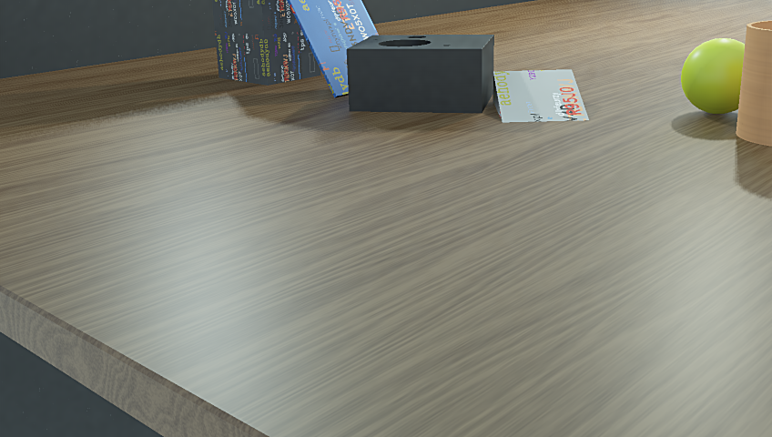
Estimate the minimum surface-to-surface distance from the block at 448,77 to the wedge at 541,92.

0.4 cm

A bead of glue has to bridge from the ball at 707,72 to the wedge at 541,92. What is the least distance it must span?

8.8 cm

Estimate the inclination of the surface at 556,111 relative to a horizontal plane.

17°

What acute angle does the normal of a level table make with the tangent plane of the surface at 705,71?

15°

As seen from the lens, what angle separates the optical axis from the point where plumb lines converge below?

71°

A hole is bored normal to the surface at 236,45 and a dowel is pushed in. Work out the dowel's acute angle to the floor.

0°

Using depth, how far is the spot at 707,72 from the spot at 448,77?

22.9 cm

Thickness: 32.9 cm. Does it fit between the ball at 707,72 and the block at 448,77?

no

